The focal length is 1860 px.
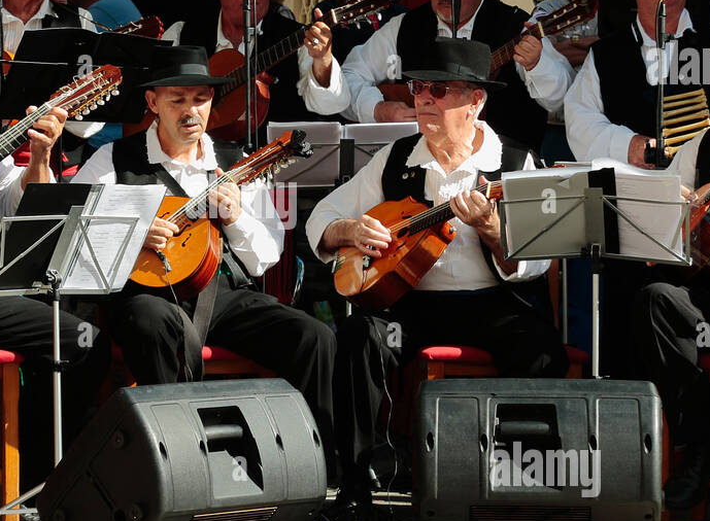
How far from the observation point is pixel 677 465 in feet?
20.2

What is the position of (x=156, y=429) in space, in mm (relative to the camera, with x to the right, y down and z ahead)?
(-530, 452, 4944)

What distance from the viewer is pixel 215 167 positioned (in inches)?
259

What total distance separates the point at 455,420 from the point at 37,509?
126 cm

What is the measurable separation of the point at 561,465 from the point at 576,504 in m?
0.12

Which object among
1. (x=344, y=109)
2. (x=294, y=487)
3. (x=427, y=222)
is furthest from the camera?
(x=344, y=109)

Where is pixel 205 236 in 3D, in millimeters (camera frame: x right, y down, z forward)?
(-509, -82, 6328)

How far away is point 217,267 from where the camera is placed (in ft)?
20.9

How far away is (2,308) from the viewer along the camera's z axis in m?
6.17

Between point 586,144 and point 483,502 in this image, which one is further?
point 586,144

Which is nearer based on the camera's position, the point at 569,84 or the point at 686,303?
the point at 686,303

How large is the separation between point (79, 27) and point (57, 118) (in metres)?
1.09

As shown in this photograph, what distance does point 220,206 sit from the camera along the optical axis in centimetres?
637

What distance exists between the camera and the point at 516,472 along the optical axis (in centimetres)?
524

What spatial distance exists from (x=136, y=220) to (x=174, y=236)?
562 millimetres

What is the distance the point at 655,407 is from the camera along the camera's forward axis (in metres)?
5.25

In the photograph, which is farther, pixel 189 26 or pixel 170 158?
pixel 189 26

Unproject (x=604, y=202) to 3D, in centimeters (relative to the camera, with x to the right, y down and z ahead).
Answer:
(76, -18, 575)

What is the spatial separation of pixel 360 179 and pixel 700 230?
1208 mm

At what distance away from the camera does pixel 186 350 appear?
6.09 m

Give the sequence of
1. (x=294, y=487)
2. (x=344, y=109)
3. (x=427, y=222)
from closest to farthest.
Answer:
1. (x=294, y=487)
2. (x=427, y=222)
3. (x=344, y=109)

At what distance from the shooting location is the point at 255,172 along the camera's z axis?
647 centimetres

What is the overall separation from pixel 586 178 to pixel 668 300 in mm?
585
